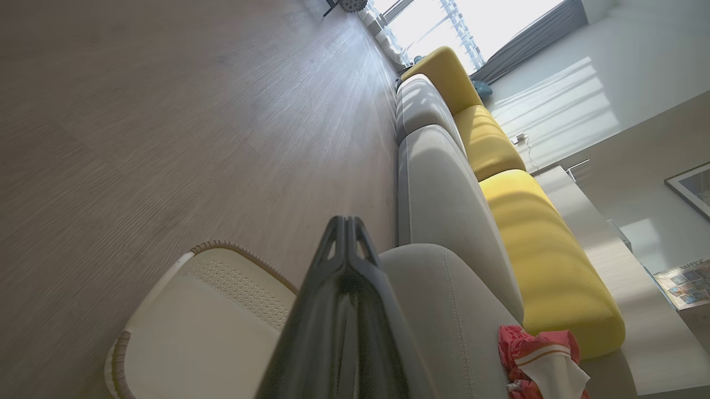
Prompt: What depth does the camera see the point at (x=565, y=122) at? A rough figure will do. Tell me briefly.
Response: The point at (x=565, y=122) appears at a camera distance of 218 cm.

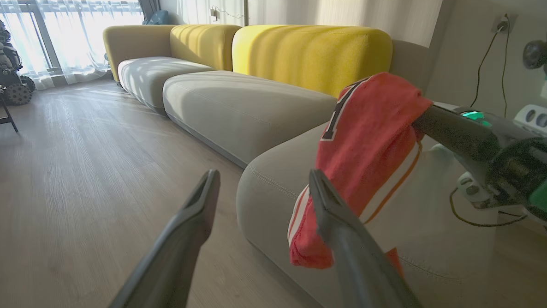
Prompt: What depth does the camera see the point at (x=513, y=105) at? A rough figure will do. Tell me briefly.
Response: The point at (x=513, y=105) appears at a camera distance of 104 cm.

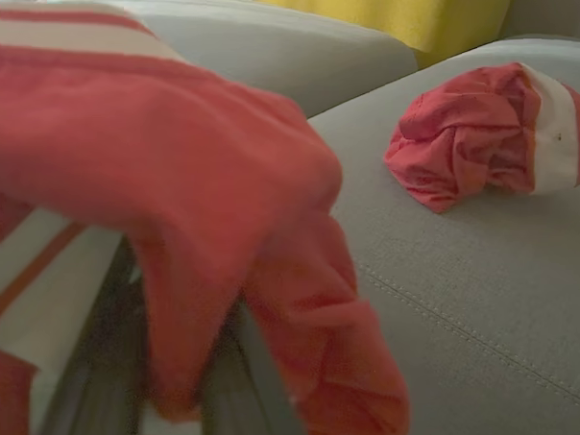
Prompt: What depth does the camera see the point at (x=518, y=374) at? A rough figure will do. Tell me briefly.
Response: The point at (x=518, y=374) appears at a camera distance of 42 cm.

